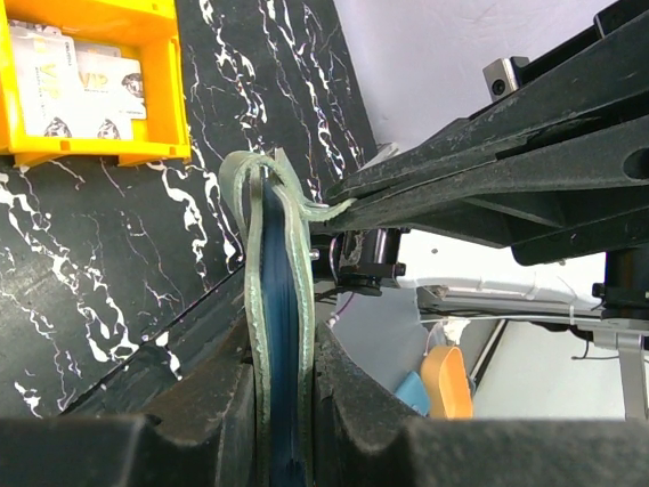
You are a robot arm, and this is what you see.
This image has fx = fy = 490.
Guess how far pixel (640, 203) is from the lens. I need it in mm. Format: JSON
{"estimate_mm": 150}
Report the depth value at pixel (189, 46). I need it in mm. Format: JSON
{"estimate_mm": 506}
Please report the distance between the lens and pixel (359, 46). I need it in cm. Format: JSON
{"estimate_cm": 74.4}
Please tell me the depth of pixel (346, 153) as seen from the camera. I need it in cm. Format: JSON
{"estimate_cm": 72.8}
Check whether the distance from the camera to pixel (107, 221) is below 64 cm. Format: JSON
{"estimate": true}
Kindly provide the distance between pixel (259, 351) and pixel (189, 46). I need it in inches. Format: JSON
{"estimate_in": 19.0}
